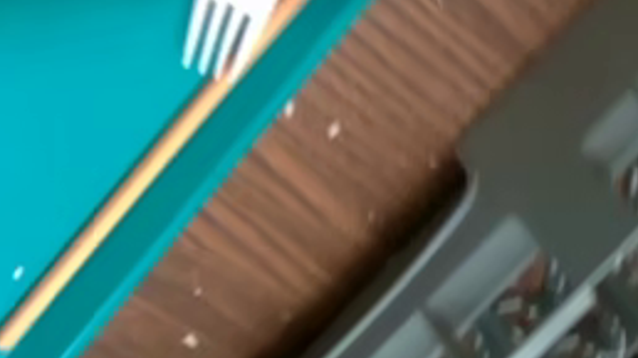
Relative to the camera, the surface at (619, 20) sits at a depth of 11.9 in.
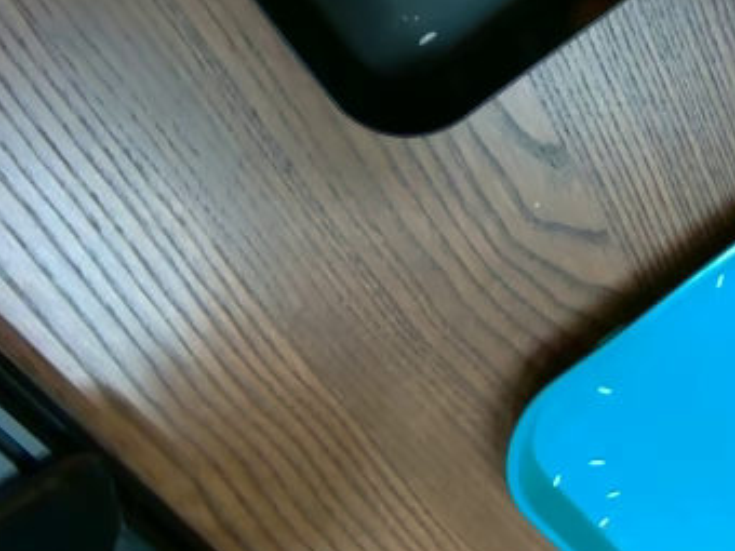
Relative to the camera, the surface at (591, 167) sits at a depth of 9.4 in.
